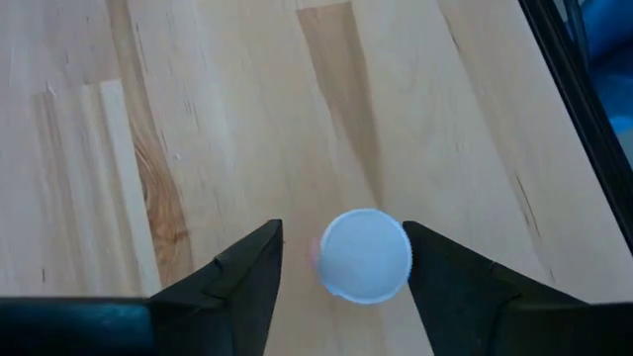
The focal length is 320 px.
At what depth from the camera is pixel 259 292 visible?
2.93 inches

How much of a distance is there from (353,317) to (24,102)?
0.609 feet

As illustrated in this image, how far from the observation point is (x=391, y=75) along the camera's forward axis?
0.578 feet

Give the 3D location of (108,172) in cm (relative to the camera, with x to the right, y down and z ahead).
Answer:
(-9.8, -0.4, 14.9)

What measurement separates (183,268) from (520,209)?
6.82 inches

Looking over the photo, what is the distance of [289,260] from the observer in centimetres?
15.0

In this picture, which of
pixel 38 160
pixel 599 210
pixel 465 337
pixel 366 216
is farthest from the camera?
pixel 599 210

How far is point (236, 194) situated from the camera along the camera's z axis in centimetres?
15.4

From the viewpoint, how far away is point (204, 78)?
0.163 meters

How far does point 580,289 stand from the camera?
166 millimetres

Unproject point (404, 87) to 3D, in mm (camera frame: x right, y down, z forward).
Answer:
(47, -51, 176)

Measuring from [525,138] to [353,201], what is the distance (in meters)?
0.106

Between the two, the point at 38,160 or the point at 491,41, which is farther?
the point at 491,41

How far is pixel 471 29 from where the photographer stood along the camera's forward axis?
189mm

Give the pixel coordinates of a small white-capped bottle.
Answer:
(365, 254)

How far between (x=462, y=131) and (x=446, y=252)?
0.375 feet

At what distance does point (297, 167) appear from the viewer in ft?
0.524

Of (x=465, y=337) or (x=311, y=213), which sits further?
(x=311, y=213)
